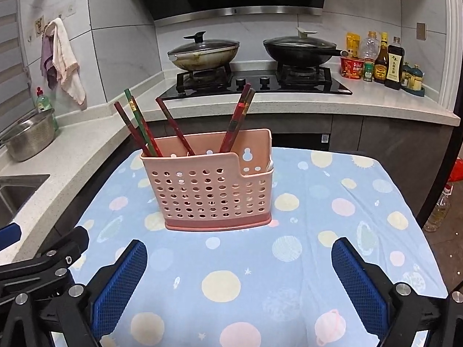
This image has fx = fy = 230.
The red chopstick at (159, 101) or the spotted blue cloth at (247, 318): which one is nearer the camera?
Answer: The spotted blue cloth.
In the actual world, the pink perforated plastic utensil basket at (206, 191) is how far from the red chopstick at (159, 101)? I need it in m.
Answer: 0.150 m.
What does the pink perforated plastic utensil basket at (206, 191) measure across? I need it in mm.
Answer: 176 mm.
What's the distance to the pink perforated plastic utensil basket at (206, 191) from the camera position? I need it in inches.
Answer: 12.6 in.
